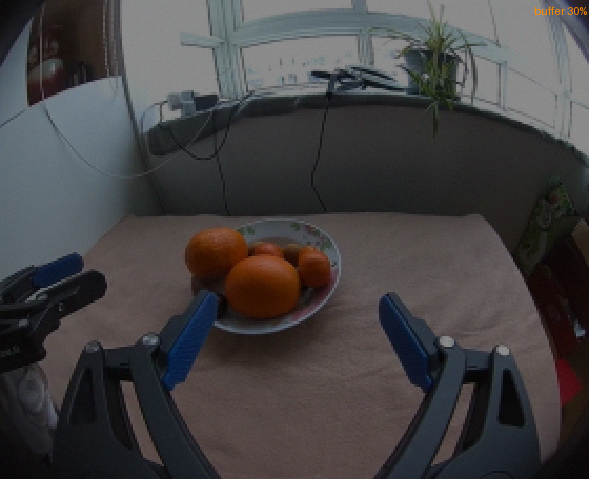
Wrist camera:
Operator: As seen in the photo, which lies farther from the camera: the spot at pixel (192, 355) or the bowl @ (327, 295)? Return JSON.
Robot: {"answer": "bowl @ (327, 295)"}
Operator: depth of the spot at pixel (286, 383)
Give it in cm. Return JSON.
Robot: {"answer_cm": 16.9}
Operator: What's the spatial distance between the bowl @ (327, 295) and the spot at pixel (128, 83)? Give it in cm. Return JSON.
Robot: {"answer_cm": 70.8}
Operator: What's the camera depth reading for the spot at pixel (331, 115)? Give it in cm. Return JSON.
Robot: {"answer_cm": 40.2}
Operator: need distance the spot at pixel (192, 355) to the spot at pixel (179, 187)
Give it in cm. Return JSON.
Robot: {"answer_cm": 59.1}
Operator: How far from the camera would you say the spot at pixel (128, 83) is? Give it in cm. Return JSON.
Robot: {"answer_cm": 39.3}
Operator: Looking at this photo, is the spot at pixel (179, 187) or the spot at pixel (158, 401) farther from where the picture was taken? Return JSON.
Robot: {"answer": "spot at pixel (179, 187)"}
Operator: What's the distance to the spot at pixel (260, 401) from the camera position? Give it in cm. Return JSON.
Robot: {"answer_cm": 15.7}
